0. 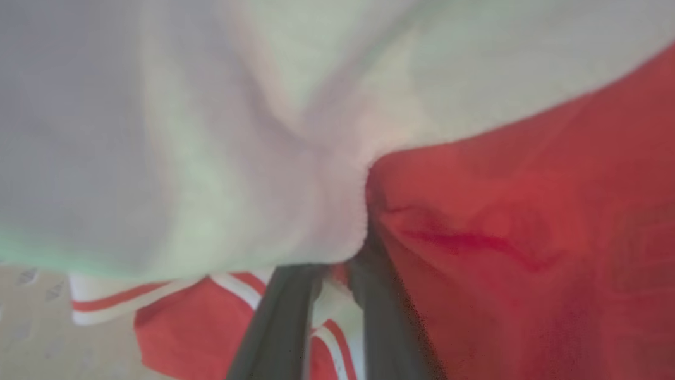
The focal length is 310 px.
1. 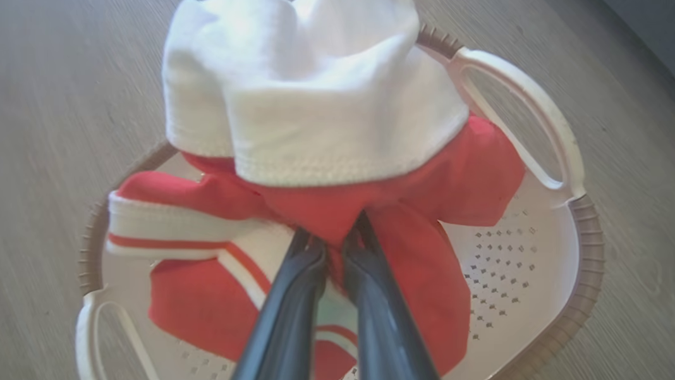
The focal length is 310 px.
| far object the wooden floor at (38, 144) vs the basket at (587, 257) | The wooden floor. |
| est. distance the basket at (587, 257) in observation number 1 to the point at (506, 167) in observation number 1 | 10.5 centimeters. |
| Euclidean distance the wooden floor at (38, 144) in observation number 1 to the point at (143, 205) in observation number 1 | 46.4 centimeters. |
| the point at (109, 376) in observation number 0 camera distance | 14.3 centimeters. |
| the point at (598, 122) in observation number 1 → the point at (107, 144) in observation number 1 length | 57.9 centimeters. |
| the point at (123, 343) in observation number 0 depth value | 14.9 centimeters. |
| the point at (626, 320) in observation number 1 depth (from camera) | 29.6 centimeters. |
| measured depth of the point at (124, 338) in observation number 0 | 15.0 centimeters. |
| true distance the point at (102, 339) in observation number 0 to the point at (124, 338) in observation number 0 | 0.9 centimeters. |
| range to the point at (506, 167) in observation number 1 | 10.9 centimeters. |
